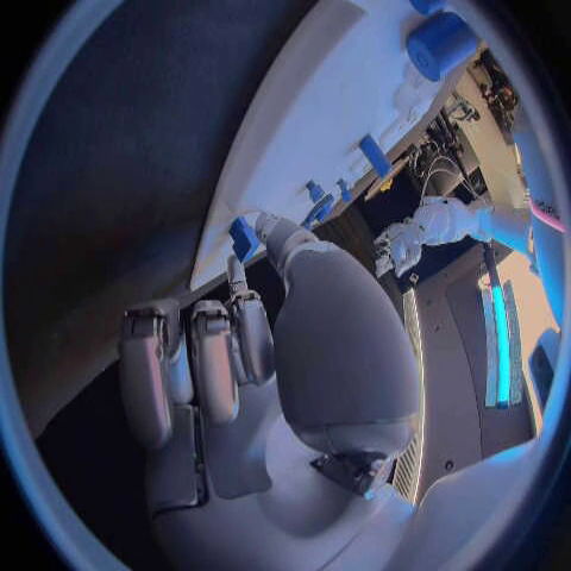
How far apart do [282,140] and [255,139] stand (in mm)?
13

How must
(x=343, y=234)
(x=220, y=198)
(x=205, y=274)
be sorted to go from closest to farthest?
(x=220, y=198), (x=205, y=274), (x=343, y=234)

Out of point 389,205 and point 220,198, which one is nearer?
point 220,198

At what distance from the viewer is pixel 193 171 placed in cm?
6.7

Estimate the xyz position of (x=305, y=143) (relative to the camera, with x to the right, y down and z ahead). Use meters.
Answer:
(0.014, -0.065, 0.078)

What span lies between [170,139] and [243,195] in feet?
0.144

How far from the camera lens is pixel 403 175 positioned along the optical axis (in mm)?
1668

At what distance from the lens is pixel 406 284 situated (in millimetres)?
2234

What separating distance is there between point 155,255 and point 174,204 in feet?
0.119

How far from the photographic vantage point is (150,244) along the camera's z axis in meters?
0.078

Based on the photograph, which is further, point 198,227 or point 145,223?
point 198,227

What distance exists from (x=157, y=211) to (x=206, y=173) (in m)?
0.031

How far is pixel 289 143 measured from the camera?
7.0 cm

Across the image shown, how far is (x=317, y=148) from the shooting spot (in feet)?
0.295

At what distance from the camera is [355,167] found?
8.50 inches

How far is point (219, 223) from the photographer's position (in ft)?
0.360

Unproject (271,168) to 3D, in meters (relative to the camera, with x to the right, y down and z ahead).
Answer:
(-0.005, -0.051, 0.079)
